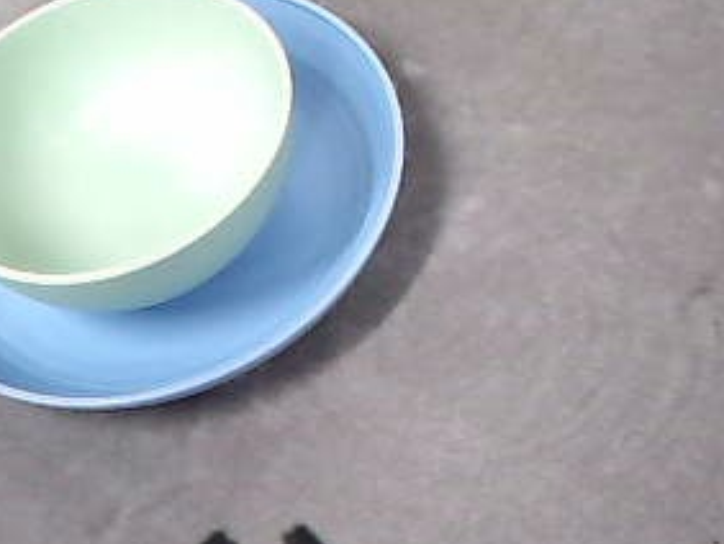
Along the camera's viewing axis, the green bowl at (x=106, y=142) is 44.4 centimeters out.
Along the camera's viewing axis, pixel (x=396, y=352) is 39.3 centimeters out.
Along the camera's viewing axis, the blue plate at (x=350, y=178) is 42.9 centimeters out.
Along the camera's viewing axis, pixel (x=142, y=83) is 44.4 centimeters out.
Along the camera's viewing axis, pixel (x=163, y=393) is 36.8 centimeters out.
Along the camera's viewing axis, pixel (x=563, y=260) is 40.5 centimeters out.
